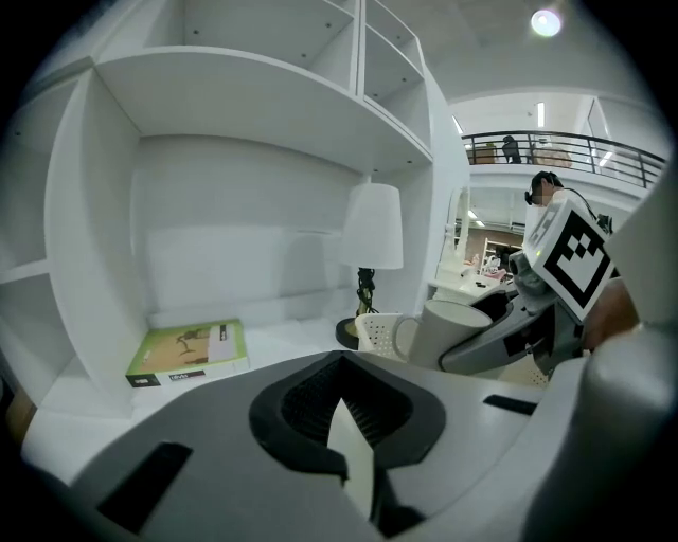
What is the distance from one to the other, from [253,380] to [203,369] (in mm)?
272

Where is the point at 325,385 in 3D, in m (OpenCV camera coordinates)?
(-0.007, 0.065, 0.082)

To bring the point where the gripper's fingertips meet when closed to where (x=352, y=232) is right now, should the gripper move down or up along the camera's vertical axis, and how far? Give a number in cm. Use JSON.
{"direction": "up", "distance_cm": 13.8}

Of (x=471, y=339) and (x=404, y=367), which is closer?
(x=404, y=367)

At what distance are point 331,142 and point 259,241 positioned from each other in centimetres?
31.6

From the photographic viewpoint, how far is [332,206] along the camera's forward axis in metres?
0.50

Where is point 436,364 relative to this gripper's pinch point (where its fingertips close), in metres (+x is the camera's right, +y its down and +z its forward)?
(0.093, 0.040, 0.026)

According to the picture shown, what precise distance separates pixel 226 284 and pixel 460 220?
1942 mm

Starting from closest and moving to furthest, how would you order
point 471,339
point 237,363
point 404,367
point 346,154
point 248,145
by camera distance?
1. point 404,367
2. point 471,339
3. point 237,363
4. point 248,145
5. point 346,154

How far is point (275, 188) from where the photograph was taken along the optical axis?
385 mm

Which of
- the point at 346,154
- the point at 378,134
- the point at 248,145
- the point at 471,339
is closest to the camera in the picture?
the point at 471,339

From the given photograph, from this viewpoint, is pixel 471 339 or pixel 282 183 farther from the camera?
pixel 282 183

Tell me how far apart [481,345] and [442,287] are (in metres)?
1.12

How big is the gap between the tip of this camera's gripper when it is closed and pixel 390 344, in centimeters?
19.8

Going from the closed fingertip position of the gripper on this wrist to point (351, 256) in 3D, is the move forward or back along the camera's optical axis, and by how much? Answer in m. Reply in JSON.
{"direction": "forward", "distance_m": 0.214}

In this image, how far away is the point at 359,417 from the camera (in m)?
0.08

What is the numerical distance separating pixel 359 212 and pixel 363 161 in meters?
0.25

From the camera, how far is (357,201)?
0.31 meters

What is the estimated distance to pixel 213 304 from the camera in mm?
350

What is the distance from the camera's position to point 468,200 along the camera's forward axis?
4.145 feet

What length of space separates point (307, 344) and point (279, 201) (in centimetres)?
38.2

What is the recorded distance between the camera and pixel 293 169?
397 millimetres

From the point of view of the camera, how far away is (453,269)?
107.1cm

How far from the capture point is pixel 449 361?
12.1 centimetres

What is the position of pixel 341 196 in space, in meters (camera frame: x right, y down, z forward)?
(0.010, -0.262, 0.510)

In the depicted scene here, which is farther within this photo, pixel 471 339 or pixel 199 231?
pixel 199 231

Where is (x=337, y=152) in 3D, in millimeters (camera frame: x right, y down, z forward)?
(-3, -339, 386)
